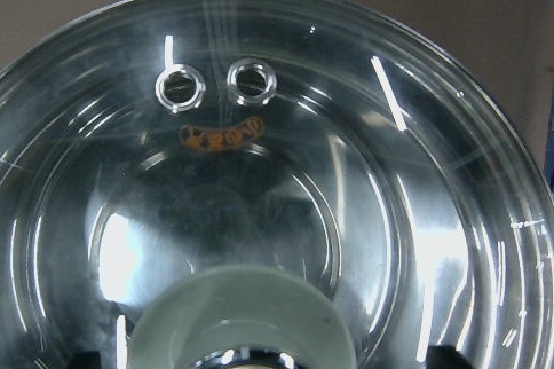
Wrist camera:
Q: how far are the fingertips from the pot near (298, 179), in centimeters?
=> approx. 13.1cm
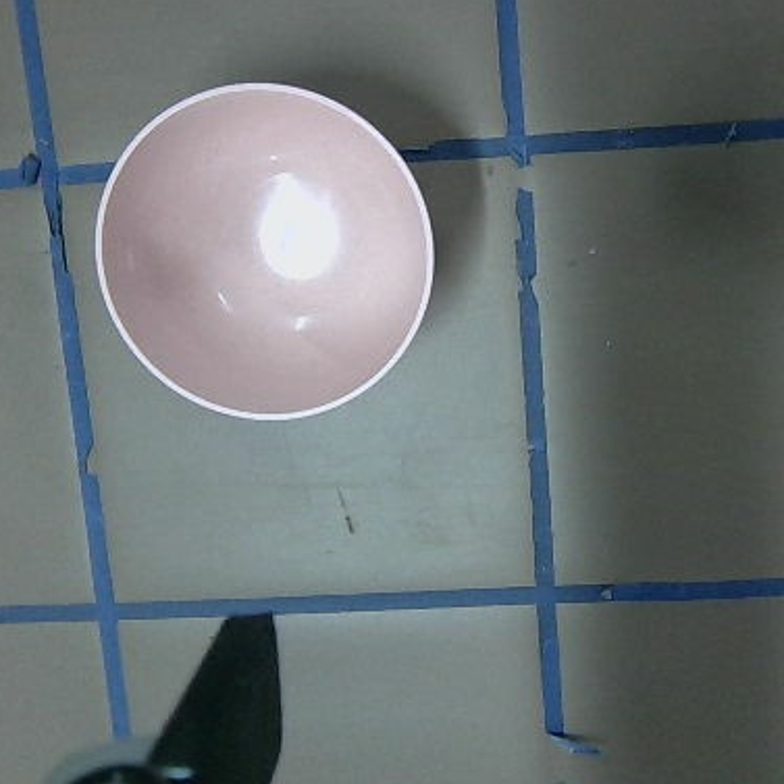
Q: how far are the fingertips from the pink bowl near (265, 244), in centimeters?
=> approx. 35.2cm
